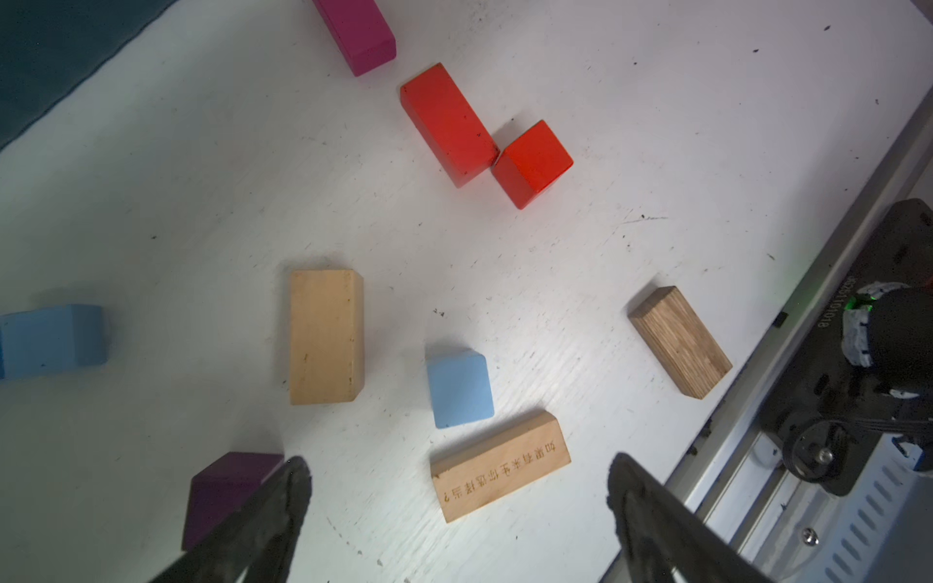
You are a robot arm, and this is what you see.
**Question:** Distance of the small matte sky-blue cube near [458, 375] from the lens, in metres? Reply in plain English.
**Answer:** The small matte sky-blue cube near [458, 375] sits 0.162 m from the camera.

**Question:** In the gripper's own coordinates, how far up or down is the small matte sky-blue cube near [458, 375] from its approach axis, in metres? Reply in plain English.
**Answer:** The up/down move of the end effector in its own frame that lines it up with the small matte sky-blue cube near [458, 375] is 0.022 m down.

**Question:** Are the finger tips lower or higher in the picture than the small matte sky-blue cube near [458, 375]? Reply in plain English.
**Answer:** In the picture, the finger tips appear lower than the small matte sky-blue cube near [458, 375].

